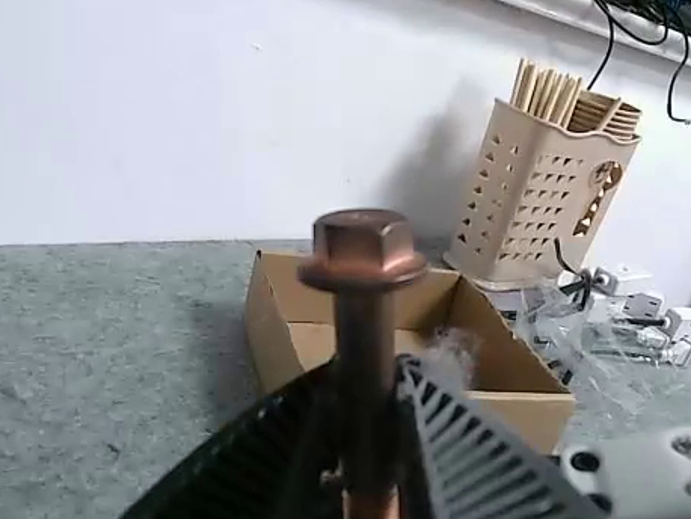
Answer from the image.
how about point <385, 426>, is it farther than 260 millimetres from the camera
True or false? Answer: false
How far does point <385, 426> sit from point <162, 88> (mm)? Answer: The actual distance between point <162, 88> and point <385, 426> is close to 427 millimetres.
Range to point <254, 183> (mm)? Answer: The depth of point <254, 183> is 570 millimetres.
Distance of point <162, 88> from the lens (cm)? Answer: Point <162, 88> is at a depth of 49.0 centimetres.
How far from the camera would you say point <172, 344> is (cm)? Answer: Along the camera's viewing axis, point <172, 344> is 40.3 centimetres out.
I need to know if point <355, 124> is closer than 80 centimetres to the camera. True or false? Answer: true
